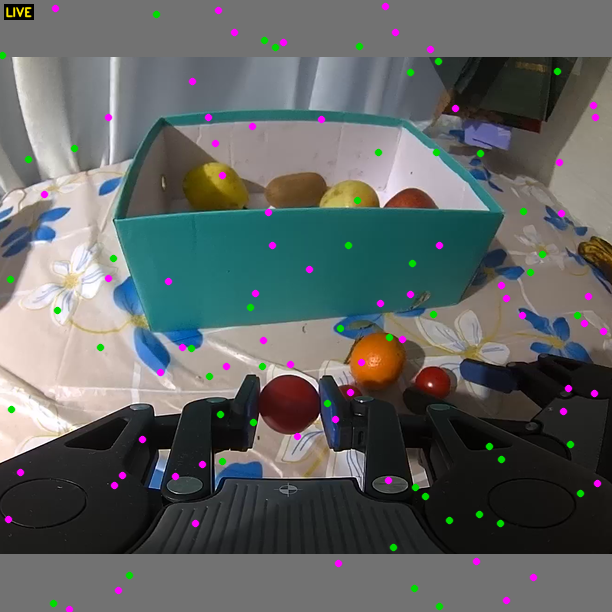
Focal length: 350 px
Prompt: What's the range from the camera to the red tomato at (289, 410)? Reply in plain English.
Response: The scene depth at the red tomato at (289, 410) is 12.8 cm.

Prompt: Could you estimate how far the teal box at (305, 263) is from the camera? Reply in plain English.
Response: The camera sees the teal box at (305, 263) at a depth of 23.7 cm.

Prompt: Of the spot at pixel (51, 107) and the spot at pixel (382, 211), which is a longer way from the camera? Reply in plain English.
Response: Ranking the spot at pixel (51, 107) and the spot at pixel (382, 211) by depth, the farther comes out as the spot at pixel (51, 107).

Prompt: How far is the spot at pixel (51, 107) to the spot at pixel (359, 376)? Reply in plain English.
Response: A string stretched from the spot at pixel (51, 107) to the spot at pixel (359, 376) would measure 51.5 cm.

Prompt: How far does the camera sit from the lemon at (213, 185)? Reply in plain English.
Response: The lemon at (213, 185) lies at roughly 33.1 cm from the camera.

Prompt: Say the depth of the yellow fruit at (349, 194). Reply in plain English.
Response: As far as I can tell, the yellow fruit at (349, 194) is 32.7 cm from the camera.

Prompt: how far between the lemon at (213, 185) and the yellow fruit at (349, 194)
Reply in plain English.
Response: The distance separating the lemon at (213, 185) and the yellow fruit at (349, 194) is roughly 13.7 cm.

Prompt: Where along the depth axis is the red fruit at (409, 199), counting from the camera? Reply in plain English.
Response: Looking through the camera, the red fruit at (409, 199) is about 31.6 cm away.

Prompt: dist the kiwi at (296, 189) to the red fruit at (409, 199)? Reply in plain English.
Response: Going straight from the kiwi at (296, 189) to the red fruit at (409, 199) covers 12.5 cm.

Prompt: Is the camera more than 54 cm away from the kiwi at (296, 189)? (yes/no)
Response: no

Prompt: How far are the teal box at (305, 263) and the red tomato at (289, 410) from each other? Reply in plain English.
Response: The direct distance between the teal box at (305, 263) and the red tomato at (289, 410) works out to 12.9 cm.

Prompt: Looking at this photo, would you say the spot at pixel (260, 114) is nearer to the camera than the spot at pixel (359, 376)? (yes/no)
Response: no

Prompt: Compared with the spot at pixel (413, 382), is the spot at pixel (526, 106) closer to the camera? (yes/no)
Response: no

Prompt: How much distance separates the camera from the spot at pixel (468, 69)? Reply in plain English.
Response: Relative to the camera, the spot at pixel (468, 69) sits at a depth of 36.9 cm.

